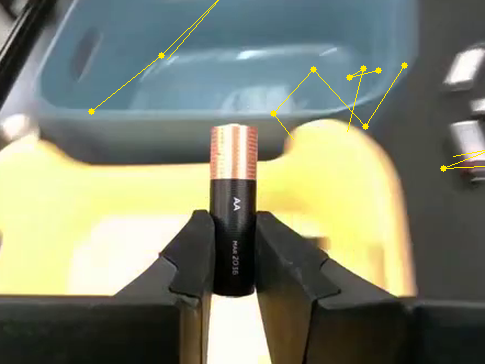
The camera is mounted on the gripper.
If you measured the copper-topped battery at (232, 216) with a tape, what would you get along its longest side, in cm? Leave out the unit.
4.8

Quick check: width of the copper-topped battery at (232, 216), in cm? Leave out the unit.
1.3

